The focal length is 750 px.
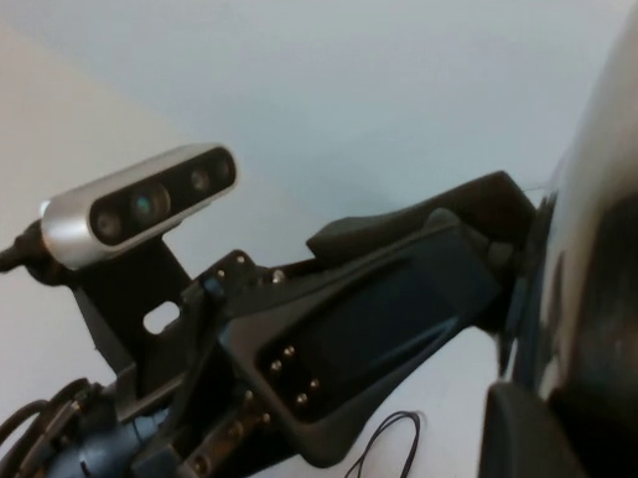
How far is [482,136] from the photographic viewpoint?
0.83m

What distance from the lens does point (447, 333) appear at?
0.21 metres

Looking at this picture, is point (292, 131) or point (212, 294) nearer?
point (212, 294)

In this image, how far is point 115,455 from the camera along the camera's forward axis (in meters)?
0.26

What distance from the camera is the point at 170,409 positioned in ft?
0.73

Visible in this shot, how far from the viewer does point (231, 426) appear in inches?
8.52

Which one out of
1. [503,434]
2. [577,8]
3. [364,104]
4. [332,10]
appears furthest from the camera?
[364,104]

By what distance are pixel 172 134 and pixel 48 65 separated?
7.35 inches

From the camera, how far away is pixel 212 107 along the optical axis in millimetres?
1075

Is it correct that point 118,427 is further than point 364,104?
No

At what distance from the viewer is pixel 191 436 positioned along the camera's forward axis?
217mm

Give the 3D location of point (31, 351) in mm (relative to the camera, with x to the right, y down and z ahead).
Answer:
(-334, 130, 873)

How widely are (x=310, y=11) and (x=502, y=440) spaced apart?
26.41 inches

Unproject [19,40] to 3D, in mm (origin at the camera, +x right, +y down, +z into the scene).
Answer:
(-396, -263, 994)

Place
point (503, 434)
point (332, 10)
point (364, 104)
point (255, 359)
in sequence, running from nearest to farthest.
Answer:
point (503, 434)
point (255, 359)
point (332, 10)
point (364, 104)

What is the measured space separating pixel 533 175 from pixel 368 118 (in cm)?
20.4

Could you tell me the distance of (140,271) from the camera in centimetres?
29.5

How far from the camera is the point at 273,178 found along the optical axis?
1.19m

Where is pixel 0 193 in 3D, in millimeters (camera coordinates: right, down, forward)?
(-396, -56, 935)

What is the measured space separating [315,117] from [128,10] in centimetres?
26.0

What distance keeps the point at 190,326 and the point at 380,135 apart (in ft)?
2.33

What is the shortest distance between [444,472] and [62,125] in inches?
25.59

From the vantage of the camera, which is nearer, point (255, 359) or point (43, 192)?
point (255, 359)
